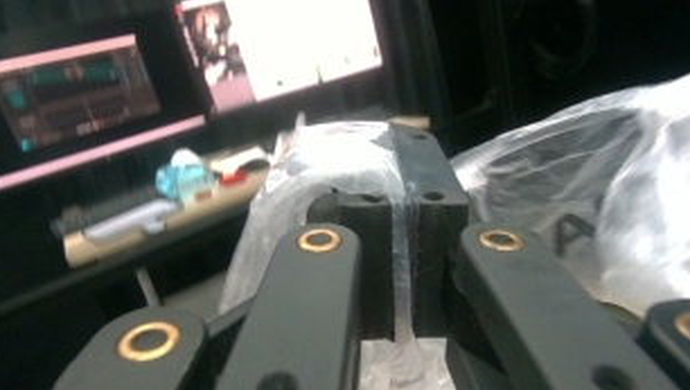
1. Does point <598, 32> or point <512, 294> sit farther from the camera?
point <598, 32>
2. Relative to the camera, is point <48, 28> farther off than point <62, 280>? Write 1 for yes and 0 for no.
1
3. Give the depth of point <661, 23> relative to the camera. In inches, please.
about 45.2 inches
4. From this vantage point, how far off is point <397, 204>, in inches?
about 3.7 inches
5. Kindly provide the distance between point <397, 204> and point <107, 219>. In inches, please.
about 48.9 inches
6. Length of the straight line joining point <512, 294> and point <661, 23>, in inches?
about 54.1 inches
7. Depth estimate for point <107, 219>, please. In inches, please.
about 46.8 inches
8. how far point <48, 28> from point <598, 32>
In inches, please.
about 56.5 inches
